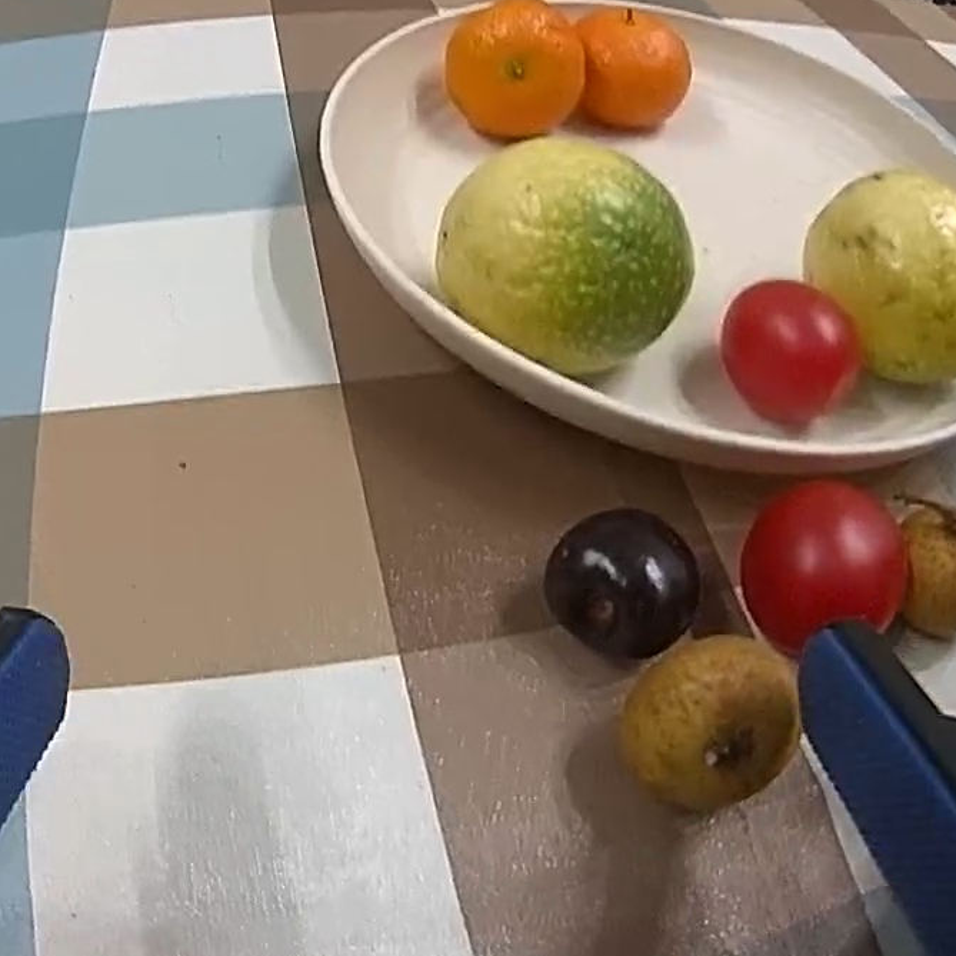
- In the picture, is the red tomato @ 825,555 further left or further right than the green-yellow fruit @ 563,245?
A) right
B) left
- A)
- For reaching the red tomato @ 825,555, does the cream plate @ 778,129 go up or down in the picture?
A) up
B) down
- B)
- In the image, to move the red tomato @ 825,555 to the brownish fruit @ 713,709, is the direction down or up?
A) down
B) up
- A)
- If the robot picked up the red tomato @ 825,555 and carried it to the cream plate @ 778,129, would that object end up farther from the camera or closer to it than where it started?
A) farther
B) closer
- A)
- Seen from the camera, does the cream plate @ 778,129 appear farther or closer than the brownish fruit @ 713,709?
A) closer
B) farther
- B)
